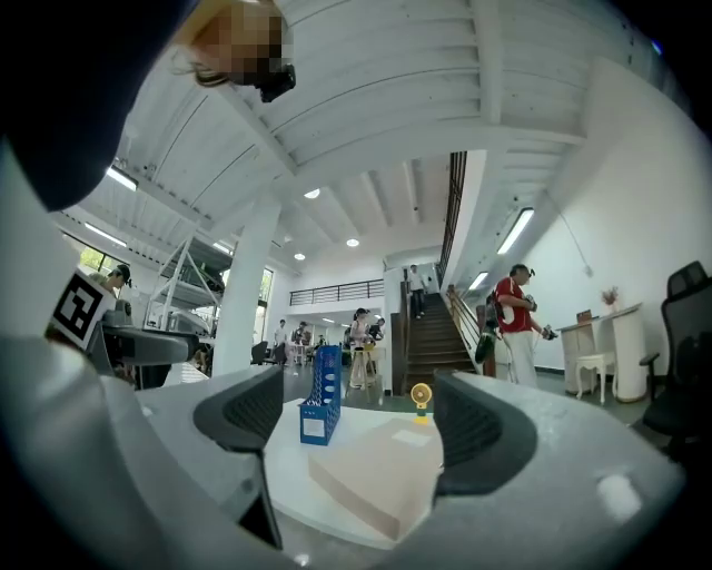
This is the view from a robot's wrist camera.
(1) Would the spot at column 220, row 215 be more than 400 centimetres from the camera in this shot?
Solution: nope
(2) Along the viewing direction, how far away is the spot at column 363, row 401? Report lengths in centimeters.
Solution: 217
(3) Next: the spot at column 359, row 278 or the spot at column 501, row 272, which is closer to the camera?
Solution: spot at column 501, row 272
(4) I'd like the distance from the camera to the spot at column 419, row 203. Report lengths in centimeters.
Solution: 645
